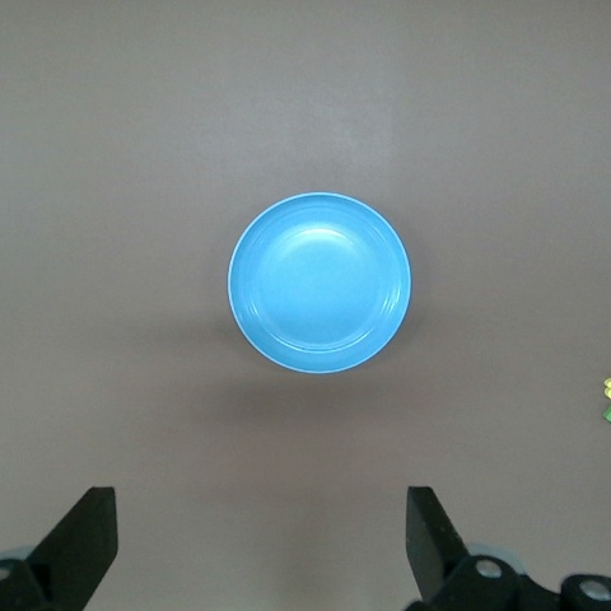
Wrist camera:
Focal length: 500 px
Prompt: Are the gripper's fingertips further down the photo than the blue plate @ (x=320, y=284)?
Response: Yes

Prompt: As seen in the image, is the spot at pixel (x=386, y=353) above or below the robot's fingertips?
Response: Above

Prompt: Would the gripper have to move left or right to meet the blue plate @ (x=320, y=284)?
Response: Right

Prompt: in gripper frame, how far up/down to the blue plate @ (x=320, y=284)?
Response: Up 58 millimetres

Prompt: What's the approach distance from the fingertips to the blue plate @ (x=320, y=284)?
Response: 392 millimetres

